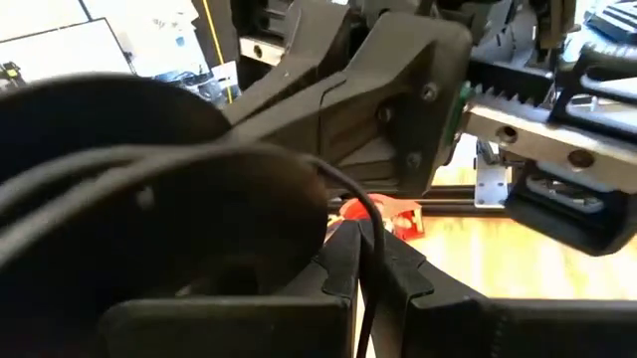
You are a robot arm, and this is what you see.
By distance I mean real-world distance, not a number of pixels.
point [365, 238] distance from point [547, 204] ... 7.1 cm
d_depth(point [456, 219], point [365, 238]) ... 45.3 cm
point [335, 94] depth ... 8.1 cm
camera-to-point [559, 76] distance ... 9.6 cm
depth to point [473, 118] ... 10.3 cm
